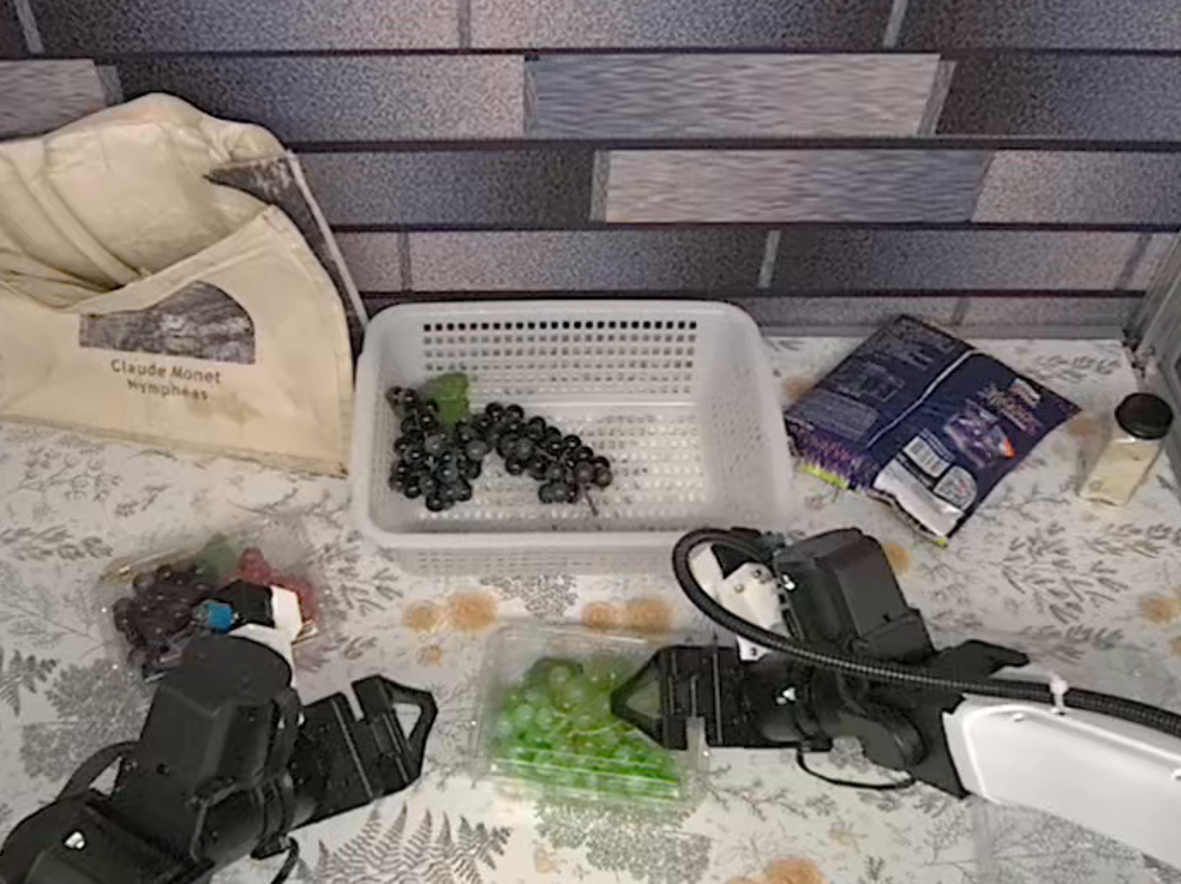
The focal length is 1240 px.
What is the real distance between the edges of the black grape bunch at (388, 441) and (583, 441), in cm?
17.8
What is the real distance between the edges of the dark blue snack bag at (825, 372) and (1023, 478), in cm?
19.7
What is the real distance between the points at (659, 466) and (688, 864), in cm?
36.8
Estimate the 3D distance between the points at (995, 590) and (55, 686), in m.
0.780
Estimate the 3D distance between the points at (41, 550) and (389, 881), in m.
0.430
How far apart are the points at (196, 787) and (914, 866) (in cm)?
55.7
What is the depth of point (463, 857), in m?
0.905
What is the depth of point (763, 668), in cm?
80.6
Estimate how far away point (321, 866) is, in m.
0.899
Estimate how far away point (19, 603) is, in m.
1.046
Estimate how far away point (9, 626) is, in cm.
103.2
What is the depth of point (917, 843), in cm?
91.4
